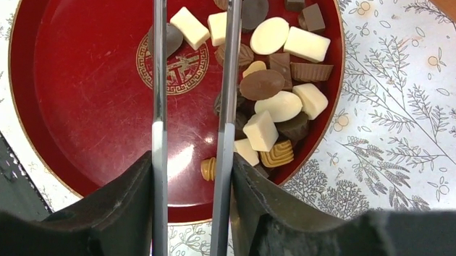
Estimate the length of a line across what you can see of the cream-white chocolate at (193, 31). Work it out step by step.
Actual span ≈ 3.6 cm
Edge pixels: (176, 14), (204, 42)
Apparent span = sqrt((204 - 176)^2 + (42 - 14)^2) = 40 px
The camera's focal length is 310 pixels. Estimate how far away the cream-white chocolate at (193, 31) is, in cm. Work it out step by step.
Depth = focal length * actual span / apparent span = 310 * 3.6 / 40 = 27.9 cm
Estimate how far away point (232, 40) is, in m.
0.13
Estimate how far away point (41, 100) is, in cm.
30.9
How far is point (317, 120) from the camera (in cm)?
26.7
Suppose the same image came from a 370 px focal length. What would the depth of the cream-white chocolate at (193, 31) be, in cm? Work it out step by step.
Depth = focal length * actual span / apparent span = 370 * 3.6 / 40 = 33.3 cm
